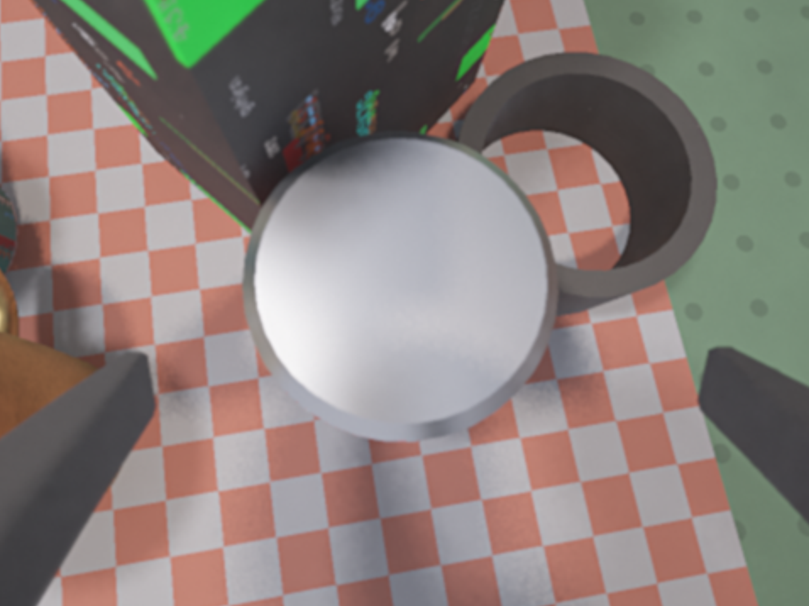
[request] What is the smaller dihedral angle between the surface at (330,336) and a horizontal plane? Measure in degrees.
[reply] 0 degrees
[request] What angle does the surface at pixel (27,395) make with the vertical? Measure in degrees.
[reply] 2 degrees
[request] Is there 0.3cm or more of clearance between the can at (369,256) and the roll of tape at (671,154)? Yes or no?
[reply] yes
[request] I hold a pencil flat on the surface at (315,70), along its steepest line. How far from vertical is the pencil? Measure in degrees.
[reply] 0 degrees
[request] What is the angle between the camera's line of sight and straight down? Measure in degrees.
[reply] 10 degrees
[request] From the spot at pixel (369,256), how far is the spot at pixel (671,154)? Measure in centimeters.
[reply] 14.8cm
